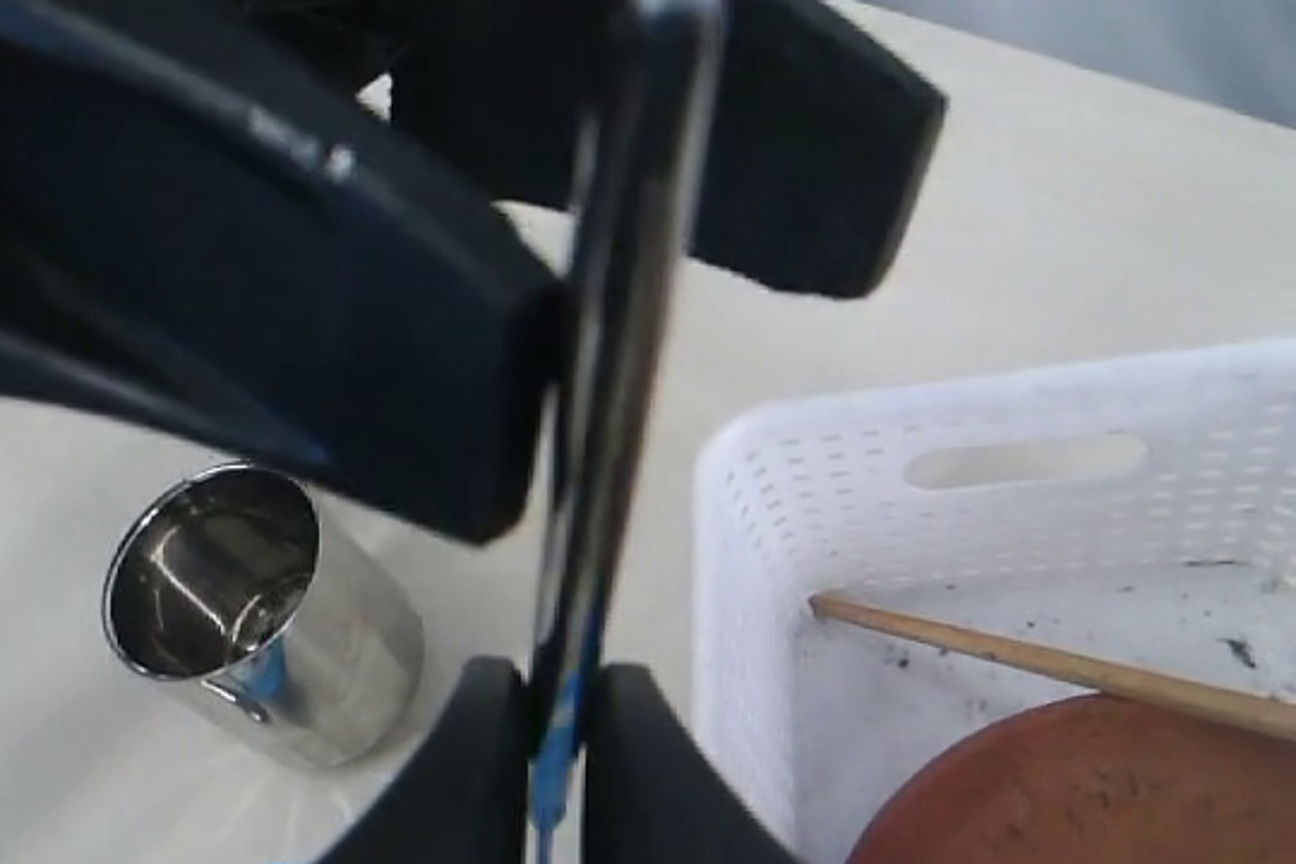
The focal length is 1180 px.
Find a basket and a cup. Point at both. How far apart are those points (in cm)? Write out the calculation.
Basket: at (1100, 510), depth ≈ 29.7 cm
Cup: at (243, 603), depth ≈ 35.5 cm
Gap across the image ≈ 23.0 cm
Depth gap = 35.5 − 29.7 = 5.8 cm
Distance = √(gap across the image² + depth gap²) = √(23.0² + 5.8²) = 23.7 cm
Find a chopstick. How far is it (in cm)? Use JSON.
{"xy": [1191, 699], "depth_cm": 24.3}
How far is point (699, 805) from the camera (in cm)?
8.7
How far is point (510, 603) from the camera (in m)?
0.377
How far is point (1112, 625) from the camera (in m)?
0.315
